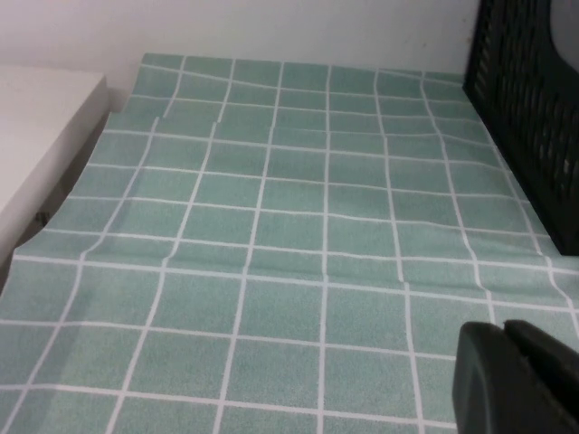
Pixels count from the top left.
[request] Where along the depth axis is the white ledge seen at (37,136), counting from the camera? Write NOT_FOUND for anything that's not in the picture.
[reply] 45.1 centimeters.
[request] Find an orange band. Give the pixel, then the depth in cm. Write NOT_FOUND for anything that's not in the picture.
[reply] NOT_FOUND
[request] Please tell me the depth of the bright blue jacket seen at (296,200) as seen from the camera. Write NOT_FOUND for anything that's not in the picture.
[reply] NOT_FOUND
